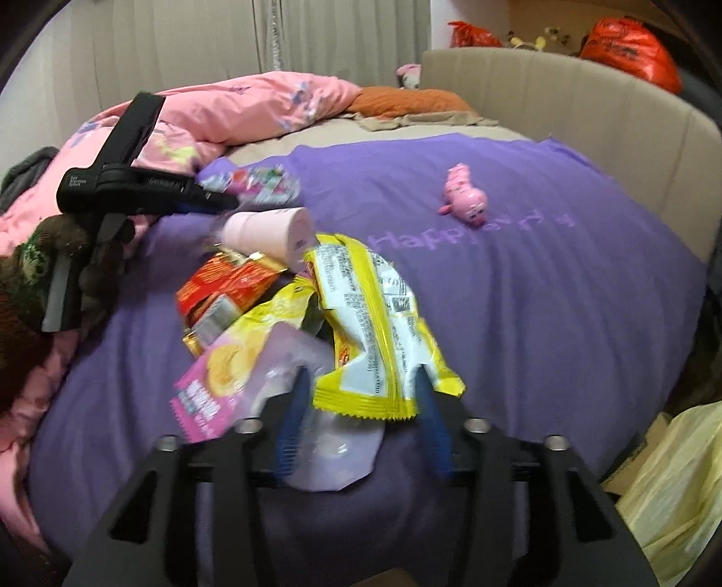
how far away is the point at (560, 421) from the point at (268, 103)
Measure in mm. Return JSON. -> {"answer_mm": 791}
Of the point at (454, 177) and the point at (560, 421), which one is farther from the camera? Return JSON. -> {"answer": "point at (454, 177)"}
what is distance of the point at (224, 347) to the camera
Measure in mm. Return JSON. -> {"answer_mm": 149}
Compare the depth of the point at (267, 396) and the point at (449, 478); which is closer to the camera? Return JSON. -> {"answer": "point at (449, 478)"}
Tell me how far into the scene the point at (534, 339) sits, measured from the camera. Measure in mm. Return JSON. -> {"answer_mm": 152}
